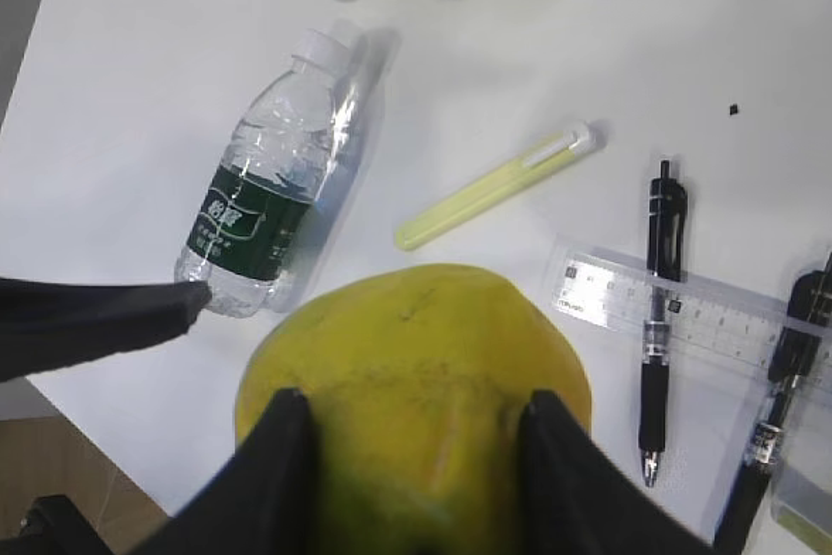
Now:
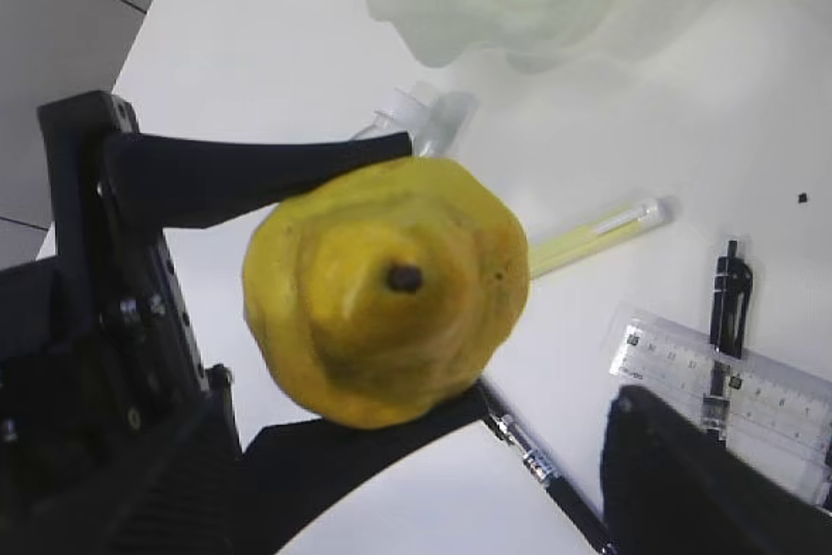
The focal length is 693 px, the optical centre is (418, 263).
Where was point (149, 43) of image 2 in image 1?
[54, 2]
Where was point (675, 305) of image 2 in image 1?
[611, 232]
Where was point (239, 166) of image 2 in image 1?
moved
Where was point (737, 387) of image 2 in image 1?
[677, 310]
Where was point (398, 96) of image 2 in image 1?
[315, 38]
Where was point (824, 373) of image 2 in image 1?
[762, 288]
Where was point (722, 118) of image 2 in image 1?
[648, 32]
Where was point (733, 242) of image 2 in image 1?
[666, 162]
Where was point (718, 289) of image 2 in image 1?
[652, 212]
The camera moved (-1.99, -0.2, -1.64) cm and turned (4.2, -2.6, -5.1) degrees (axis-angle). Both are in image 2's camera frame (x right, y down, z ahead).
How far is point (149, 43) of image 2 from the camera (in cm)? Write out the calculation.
Match in image 1: (54, 2)
Lens distortion: small
With the camera's turn undone = (54, 2) rotated by (-4.2, 2.6, 5.1) degrees = (123, 35)
Shift in x = 123 − 149 = -26 px
Pixels from centre = 123 − 418 = -295 px
Depth = (focal length × move right − pixels from centre × move ahead) / shift = (693 × (-1.99) − (-295) × (-1.64)) / (-26) = (-1379.07 − 483.8) / (-26) = -1862.87 / (-26) = 71.6 cm
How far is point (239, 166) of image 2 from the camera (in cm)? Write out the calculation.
Match in image 1: it moved, so can't triangulate
Depth by eye ≈ 15.6 cm
